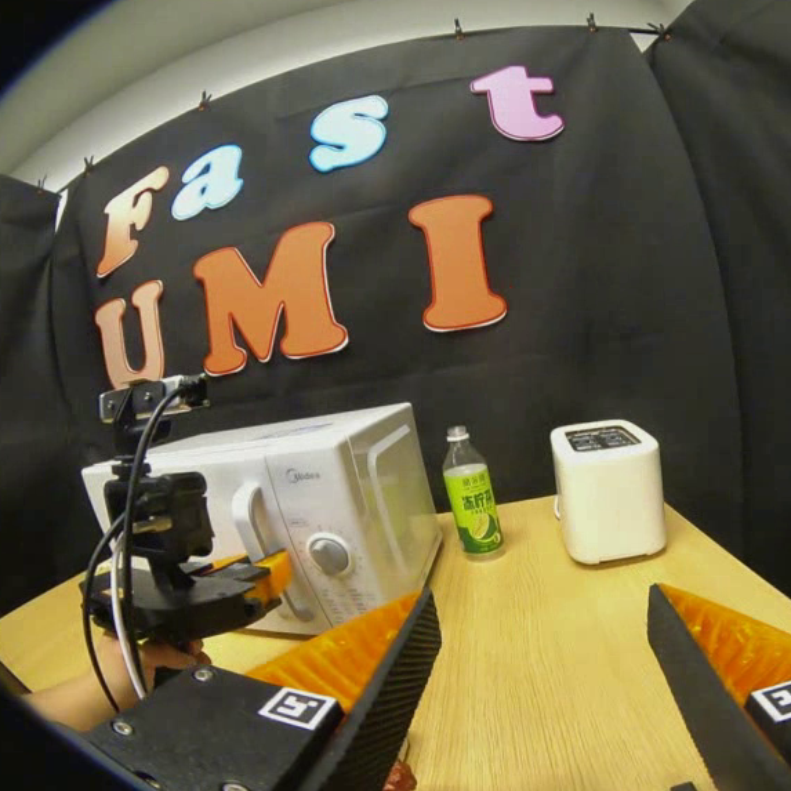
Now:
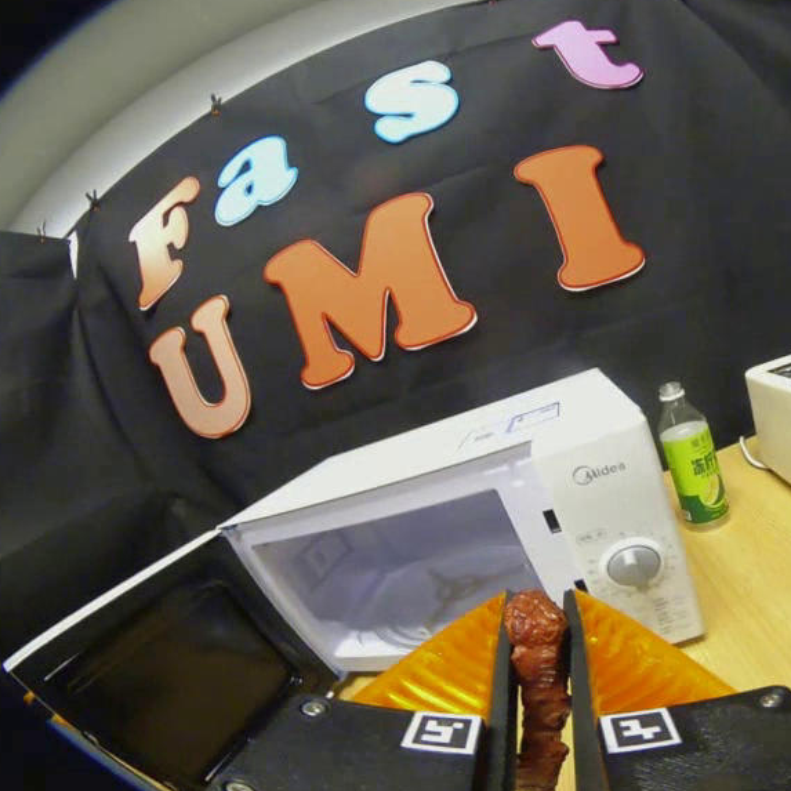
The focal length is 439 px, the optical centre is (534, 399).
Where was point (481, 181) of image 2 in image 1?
[381, 219]
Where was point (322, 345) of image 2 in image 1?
[224, 340]
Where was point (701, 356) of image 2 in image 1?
[533, 408]
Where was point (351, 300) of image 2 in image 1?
[253, 306]
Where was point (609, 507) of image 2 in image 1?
[309, 504]
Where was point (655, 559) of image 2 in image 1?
[342, 554]
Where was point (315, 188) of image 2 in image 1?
[251, 201]
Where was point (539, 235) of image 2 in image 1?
[418, 275]
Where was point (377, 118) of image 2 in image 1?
[316, 145]
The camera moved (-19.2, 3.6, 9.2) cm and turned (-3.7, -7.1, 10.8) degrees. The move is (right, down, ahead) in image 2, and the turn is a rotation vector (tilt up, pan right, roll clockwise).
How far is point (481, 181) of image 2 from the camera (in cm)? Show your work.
Same point in image 1: (381, 219)
Lens distortion: too large to triangulate
Estimated depth ≈ 68.4 cm
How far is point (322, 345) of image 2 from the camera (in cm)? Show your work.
Same point in image 1: (224, 340)
Lens distortion: too large to triangulate
Estimated depth ≈ 73.5 cm
